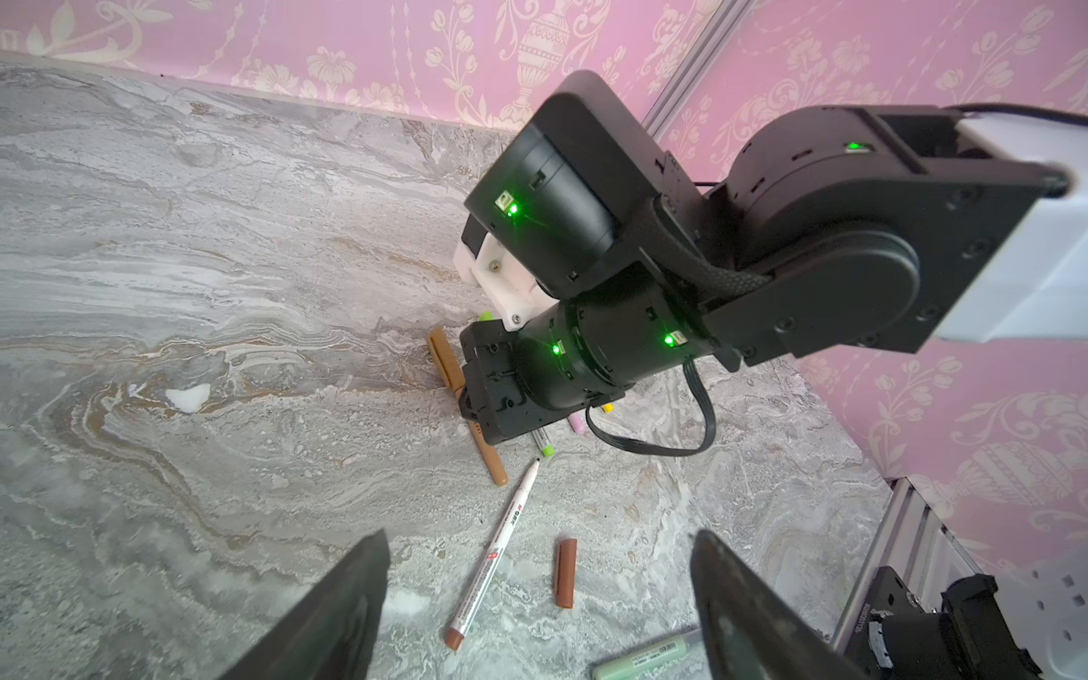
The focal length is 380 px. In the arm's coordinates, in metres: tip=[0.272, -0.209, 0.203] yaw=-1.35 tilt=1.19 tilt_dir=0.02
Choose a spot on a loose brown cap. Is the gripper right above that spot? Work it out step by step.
Loose brown cap: at (567, 574)
Where the gripper would land: (392, 619)
Error right in the image ≈ 0.116 m
Error up in the image ≈ 0.027 m
Image right, in the arm's axes = (cos(yaw), sin(yaw)) = (cos(-1.35), sin(-1.35)) = (0.219, -0.976)
Image up, in the arm's axes = (-sin(yaw), cos(yaw)) = (0.976, 0.219)
Move = error right · image right + error up · image up = 0.116 · (0.219, -0.976) + 0.027 · (0.976, 0.219) = (0.052, -0.107) m
New position = tip + move = (0.272, -0.209) + (0.052, -0.107) = (0.324, -0.316) m
Length of the move = √(0.052² + (-0.107)²) = 0.119 m
Lined up (within 0.02 m)? 0.119 ≥ 0.02, so no
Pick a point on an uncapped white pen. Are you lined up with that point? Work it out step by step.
Uncapped white pen: at (500, 542)
Where the gripper would land: (392, 619)
Error right in the image ≈ 0.063 m
Error up in the image ≈ 0.042 m
Image right, in the arm's axes = (cos(yaw), sin(yaw)) = (cos(-1.35), sin(-1.35)) = (0.219, -0.976)
Image up, in the arm's axes = (-sin(yaw), cos(yaw)) = (0.976, 0.219)
Move = error right · image right + error up · image up = 0.063 · (0.219, -0.976) + 0.042 · (0.976, 0.219) = (0.055, -0.052) m
New position = tip + move = (0.272, -0.209) + (0.055, -0.052) = (0.327, -0.261) m
Length of the move = √(0.055² + (-0.052)²) = 0.076 m
Lined up (within 0.02 m)? 0.076 ≥ 0.02, so no
